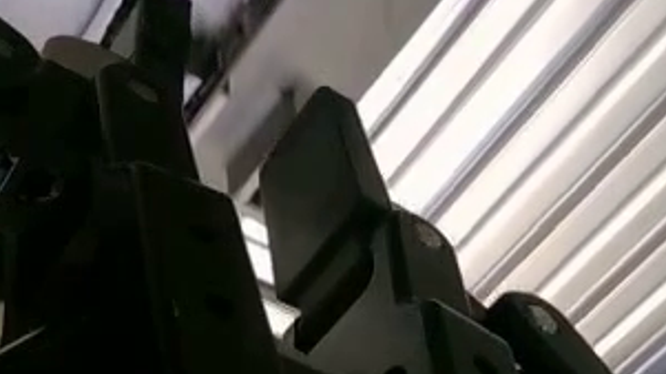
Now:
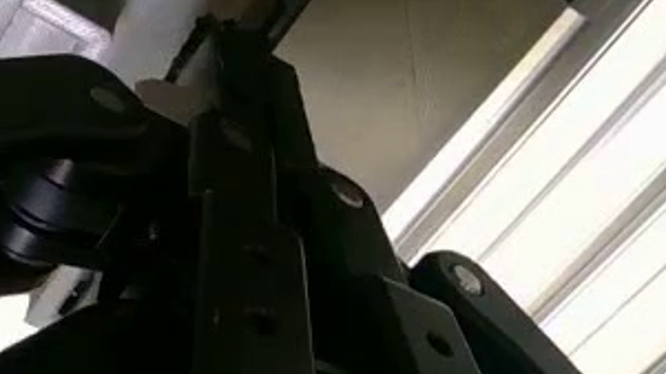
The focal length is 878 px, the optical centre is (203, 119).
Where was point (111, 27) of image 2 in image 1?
out of view
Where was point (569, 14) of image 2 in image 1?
out of view
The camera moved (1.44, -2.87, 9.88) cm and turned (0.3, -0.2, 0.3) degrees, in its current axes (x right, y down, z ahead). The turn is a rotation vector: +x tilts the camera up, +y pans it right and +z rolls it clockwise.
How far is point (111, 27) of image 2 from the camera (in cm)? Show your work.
Same point in image 1: out of view, so can't triangulate
Depth by eye ≈ 16.4 cm
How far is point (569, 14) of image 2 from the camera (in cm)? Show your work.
Same point in image 1: out of view, so can't triangulate
Depth by eye ≈ 17.5 cm
